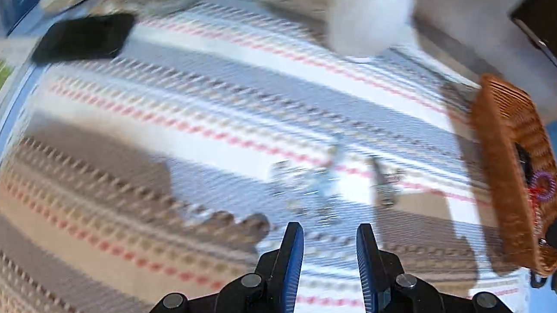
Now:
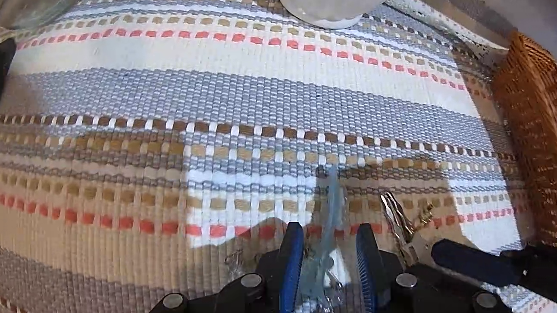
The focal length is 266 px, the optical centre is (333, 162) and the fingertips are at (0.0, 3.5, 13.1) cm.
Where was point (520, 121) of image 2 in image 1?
[487, 142]
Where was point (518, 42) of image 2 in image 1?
[485, 81]
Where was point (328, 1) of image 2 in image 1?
[355, 45]
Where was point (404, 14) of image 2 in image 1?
[407, 58]
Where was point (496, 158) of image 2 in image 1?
[464, 161]
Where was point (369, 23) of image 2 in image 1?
[381, 62]
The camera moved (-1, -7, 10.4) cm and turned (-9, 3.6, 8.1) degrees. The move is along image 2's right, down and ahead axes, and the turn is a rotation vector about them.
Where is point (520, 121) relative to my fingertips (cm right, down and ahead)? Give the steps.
In image 1: (487, 142)
Lens distortion: too large to triangulate
Depth by eye ≈ 22.1 cm
Right of the camera ≈ 19.2 cm
Down from the camera ≈ -4.1 cm
From the fingertips = (right, down, depth) − fingertips = (19.2, -4.1, 22.1) − (0.0, 3.5, 13.1) = (19.2, -7.6, 9.0) cm
Between the fingers? no
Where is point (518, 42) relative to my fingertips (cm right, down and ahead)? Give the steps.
In image 1: (485, 81)
Lens distortion: too large to triangulate
Depth by eye ≈ 19.0 cm
Right of the camera ≈ 17.9 cm
Down from the camera ≈ -11.5 cm
From the fingertips = (right, down, depth) − fingertips = (17.9, -11.5, 19.0) − (0.0, 3.5, 13.1) = (17.9, -15.0, 5.9) cm
Between the fingers? no
